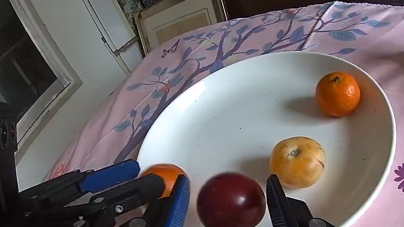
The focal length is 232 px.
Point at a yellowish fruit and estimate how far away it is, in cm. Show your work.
Pixel: (297, 162)
Endpoints: (297, 136), (297, 188)
Span in the image = 188 - 136 = 52 px
True span ~ 3.9 cm
Distance from the camera = focal length * true span / span in the image = 232 * 3.9 / 52 = 17.4 cm
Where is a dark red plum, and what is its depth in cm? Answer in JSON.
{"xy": [231, 205], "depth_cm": 10.6}
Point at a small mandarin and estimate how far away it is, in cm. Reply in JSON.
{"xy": [337, 94], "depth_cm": 19.3}
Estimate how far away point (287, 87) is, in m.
0.274
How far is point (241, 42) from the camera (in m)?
0.434
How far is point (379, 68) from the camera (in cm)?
24.2
